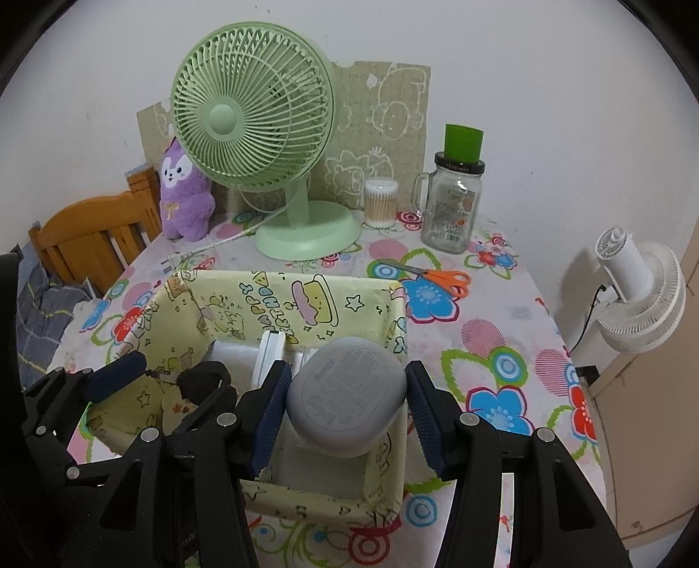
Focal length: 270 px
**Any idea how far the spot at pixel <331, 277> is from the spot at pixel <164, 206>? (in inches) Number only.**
16.8

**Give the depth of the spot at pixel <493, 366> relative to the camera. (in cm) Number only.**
24.1

